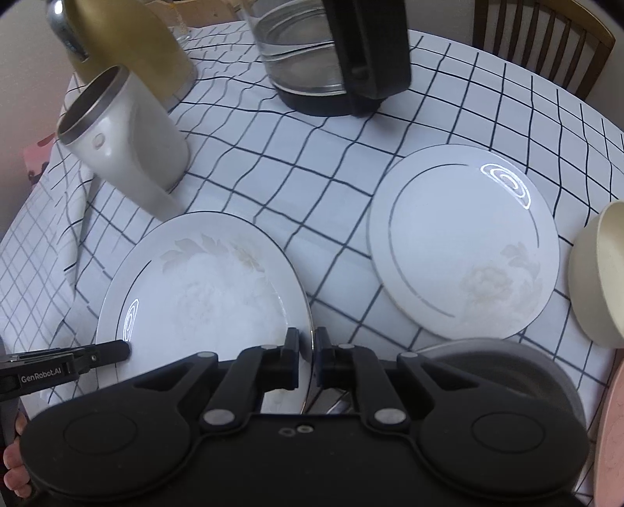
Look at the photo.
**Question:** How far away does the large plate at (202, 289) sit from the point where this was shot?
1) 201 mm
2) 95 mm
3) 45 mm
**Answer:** 1

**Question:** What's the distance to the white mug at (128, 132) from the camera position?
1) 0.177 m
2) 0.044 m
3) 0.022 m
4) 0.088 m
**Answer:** 1

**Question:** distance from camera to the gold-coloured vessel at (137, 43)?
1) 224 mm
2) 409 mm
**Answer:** 1

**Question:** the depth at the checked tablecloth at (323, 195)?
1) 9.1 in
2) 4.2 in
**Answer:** 1

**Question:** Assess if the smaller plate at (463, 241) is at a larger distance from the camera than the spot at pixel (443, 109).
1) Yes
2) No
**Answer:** 2

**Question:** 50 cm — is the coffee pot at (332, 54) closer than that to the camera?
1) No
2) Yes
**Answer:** 2

